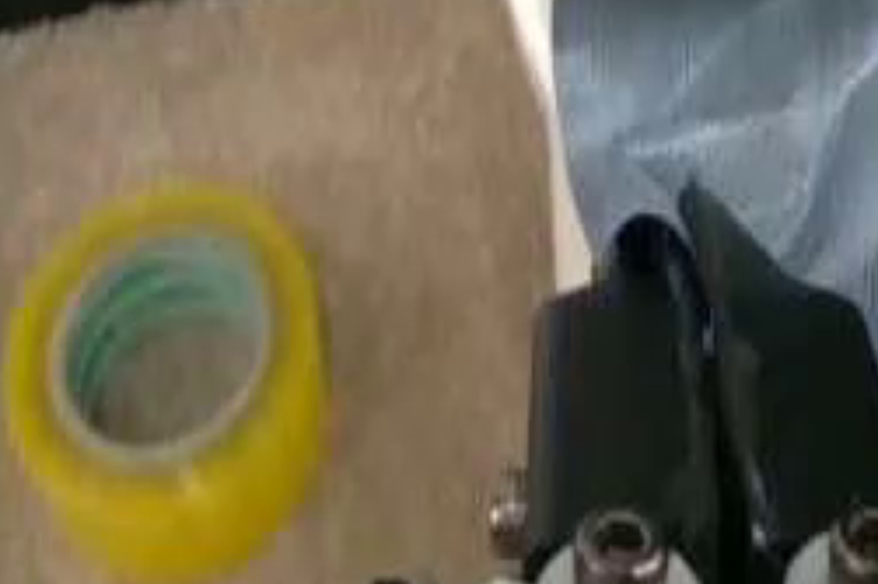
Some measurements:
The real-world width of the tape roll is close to 0.121 metres.
